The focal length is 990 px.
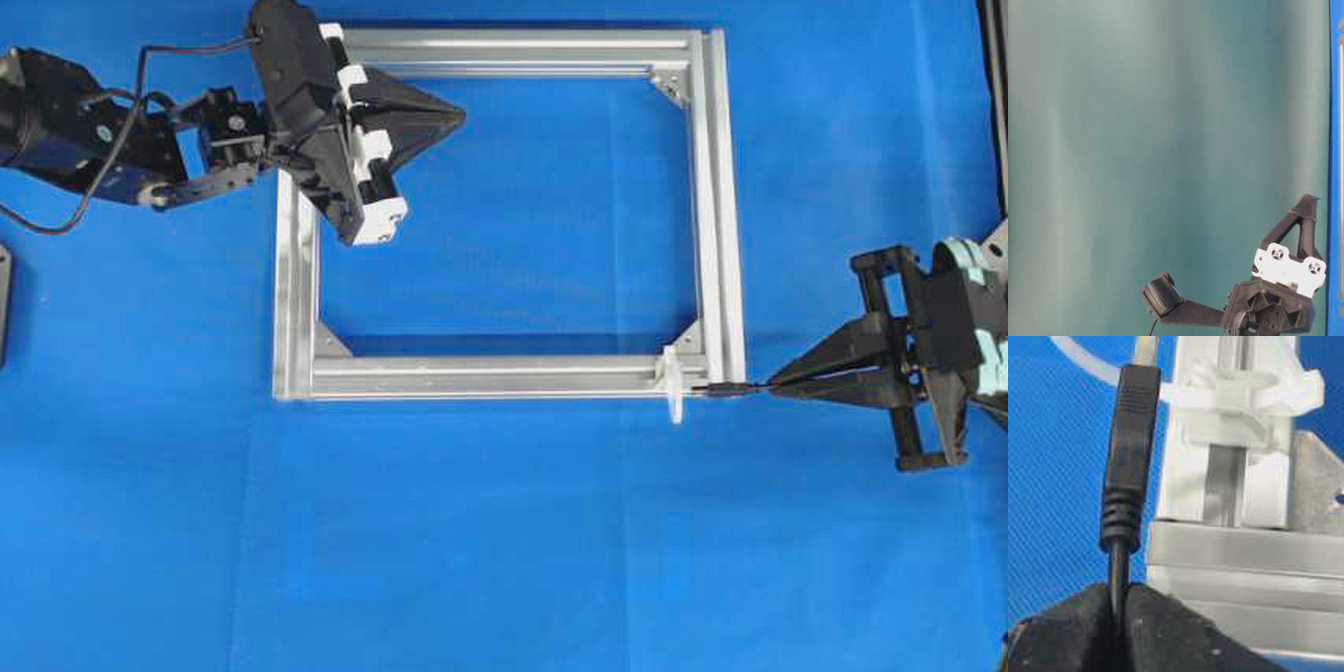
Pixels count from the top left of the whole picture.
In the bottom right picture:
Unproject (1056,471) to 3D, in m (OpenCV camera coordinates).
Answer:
(-0.031, -0.009, 0.258)

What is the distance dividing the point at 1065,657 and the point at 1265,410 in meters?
0.128

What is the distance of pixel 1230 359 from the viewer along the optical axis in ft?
0.783

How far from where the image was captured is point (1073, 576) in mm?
241

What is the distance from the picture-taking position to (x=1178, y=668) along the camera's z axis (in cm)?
10.2

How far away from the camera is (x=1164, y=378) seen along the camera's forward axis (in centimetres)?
27.4

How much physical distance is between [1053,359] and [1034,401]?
15 mm

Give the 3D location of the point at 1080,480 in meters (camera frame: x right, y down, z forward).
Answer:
(-0.025, -0.006, 0.256)

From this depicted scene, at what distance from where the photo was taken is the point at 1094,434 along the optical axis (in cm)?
26.4

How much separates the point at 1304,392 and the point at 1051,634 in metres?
0.118

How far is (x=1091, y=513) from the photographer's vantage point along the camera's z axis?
0.251m

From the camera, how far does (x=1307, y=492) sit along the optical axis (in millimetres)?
225

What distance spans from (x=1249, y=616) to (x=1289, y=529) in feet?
0.077

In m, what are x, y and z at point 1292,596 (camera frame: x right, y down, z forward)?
(0.025, 0.020, 0.211)

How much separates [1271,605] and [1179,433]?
0.046m

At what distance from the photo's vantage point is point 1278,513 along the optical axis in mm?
216

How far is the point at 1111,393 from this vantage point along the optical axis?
0.889 feet

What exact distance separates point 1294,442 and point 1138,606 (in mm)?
103
